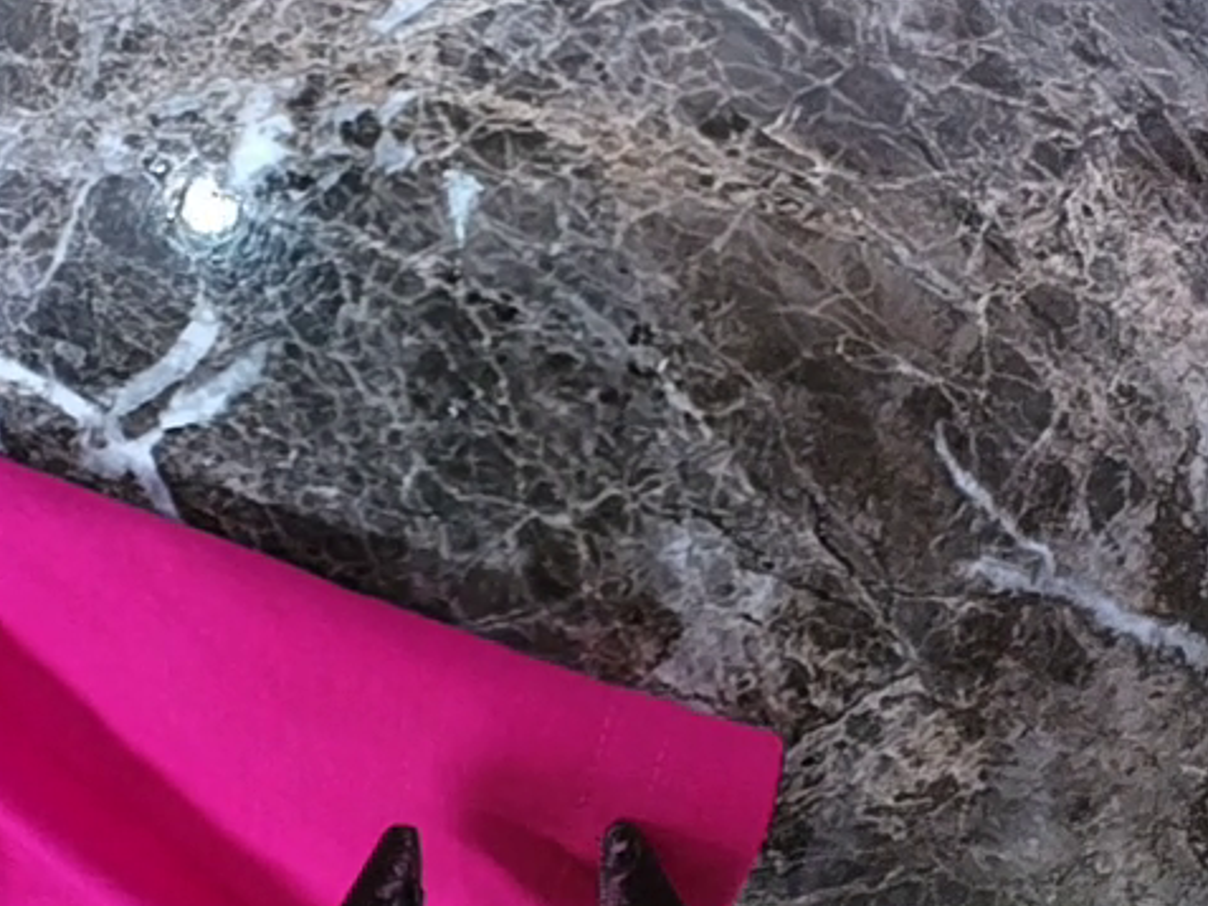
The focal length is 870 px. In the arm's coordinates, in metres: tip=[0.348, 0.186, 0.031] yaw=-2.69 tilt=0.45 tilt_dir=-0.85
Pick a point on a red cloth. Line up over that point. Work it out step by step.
Red cloth: at (64, 757)
Spot straight below the gripper: (520, 820)
Error right in the picture: about -0.070 m
Error up in the picture: about 0.001 m
Picture right, in the arm's axes = (cos(yaw), sin(yaw)) = (cos(-2.69), sin(-2.69)) = (-0.900, -0.436)
Picture up, in the arm's axes = (-sin(yaw), cos(yaw)) = (0.436, -0.900)
Move = error right * picture right + error up * picture up = -0.070 * (-0.900, -0.436) + 0.001 * (0.436, -0.900) = (0.063, 0.030) m
Target = tip + move = (0.348, 0.186) + (0.063, 0.030) = (0.411, 0.216) m
Distance to move = sqrt(0.063^2 + 0.030^2) = 0.070 m
Lined up before the move (within 0.02 m)? 0.070 >= 0.02, so no
